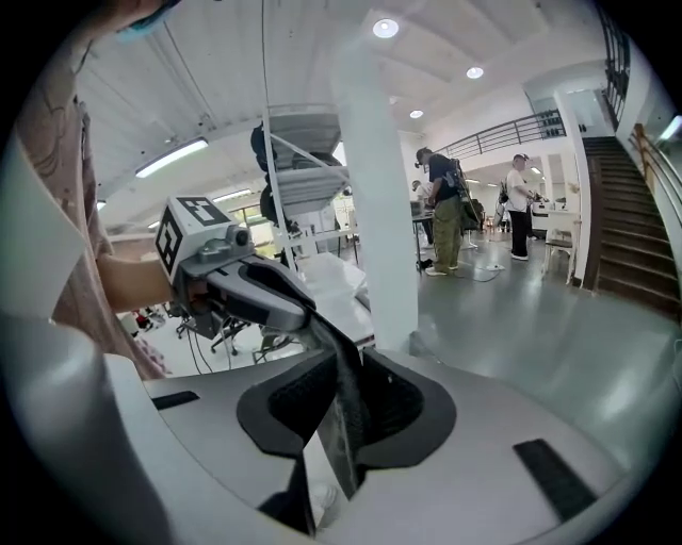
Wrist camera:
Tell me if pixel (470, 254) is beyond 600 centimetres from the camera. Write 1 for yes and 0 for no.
0

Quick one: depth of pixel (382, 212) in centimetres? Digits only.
78.9

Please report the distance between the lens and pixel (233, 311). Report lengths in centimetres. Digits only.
13.5

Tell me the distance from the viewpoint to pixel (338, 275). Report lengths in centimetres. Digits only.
150.3

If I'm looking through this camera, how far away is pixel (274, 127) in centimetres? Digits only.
82.0

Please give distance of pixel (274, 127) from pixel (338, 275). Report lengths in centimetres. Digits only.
129.5

